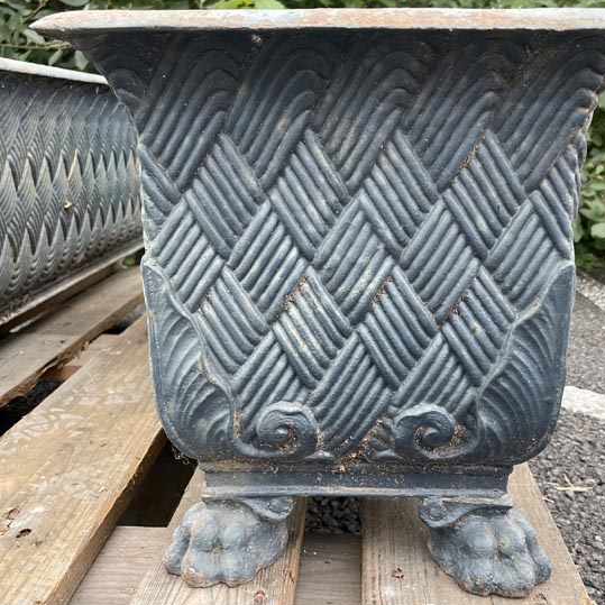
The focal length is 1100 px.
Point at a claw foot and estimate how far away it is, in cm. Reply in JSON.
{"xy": [485, 547], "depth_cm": 66.6}
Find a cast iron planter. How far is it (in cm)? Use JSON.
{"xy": [360, 256], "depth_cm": 63.1}
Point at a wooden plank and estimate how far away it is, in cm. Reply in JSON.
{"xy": [223, 598], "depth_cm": 65.1}
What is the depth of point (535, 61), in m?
0.60
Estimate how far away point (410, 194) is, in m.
0.62
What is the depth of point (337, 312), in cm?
63.7
